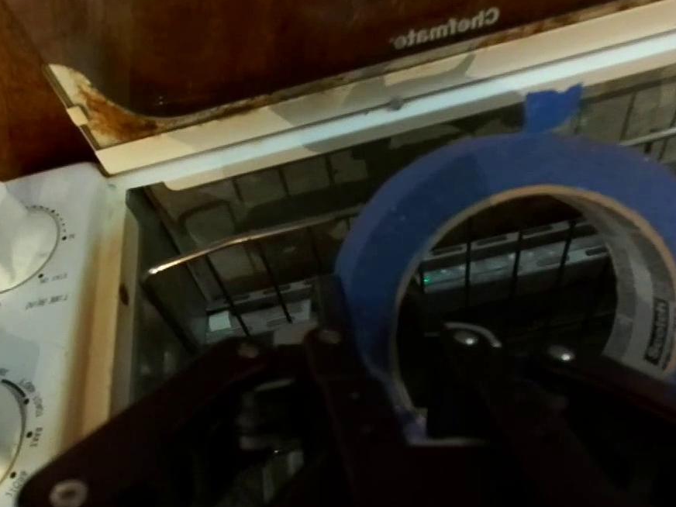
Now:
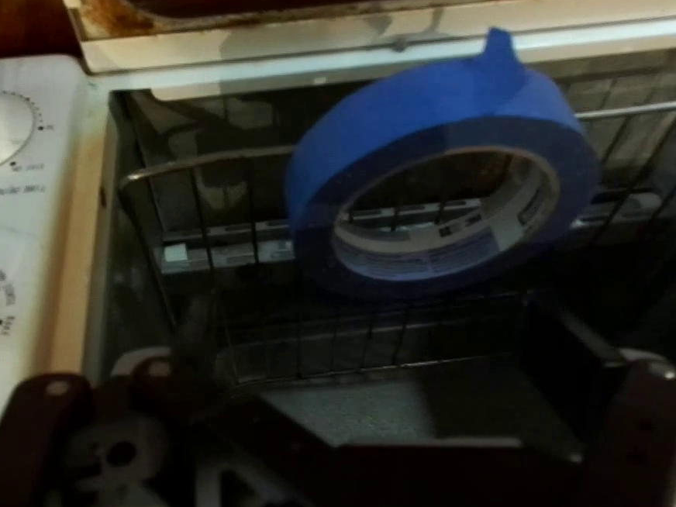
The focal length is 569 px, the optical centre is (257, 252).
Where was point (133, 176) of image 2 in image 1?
[153, 270]
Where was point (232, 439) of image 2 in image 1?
on the gripper
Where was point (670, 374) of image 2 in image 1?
on the gripper
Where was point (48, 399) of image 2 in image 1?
on the gripper
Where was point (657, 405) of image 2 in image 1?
on the gripper
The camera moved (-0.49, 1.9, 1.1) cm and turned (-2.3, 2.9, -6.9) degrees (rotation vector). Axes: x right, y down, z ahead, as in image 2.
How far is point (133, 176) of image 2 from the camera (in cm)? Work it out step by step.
Match in image 1: (153, 270)
Lens distortion: small
Corrected for the turn = (153, 270) rotated by (2.3, -2.9, 6.9) degrees = (123, 233)
Shift in y = 233 - 176 = 57 px
Pixels from centre = 233 - 252 = -19 px
Depth = (focal length * move down - pixels from centre * move ahead) / shift = (569 * 1.9 - (-19) * 1.1) / 57 = (1081.1 - (-20.9)) / 57 = 1102 / 57 = 19.3 cm
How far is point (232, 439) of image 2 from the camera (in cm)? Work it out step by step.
Match in image 1: it moves with the camera, so can't triangulate
Depth: about 8.7 cm
